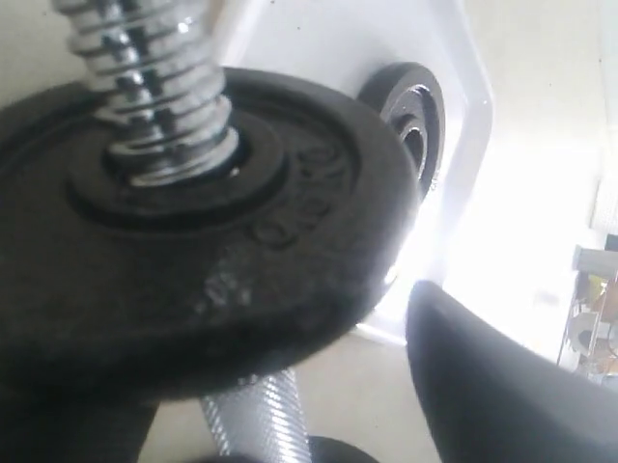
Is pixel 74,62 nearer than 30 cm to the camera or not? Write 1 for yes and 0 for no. 1
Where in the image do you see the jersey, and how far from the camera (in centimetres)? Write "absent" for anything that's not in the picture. absent
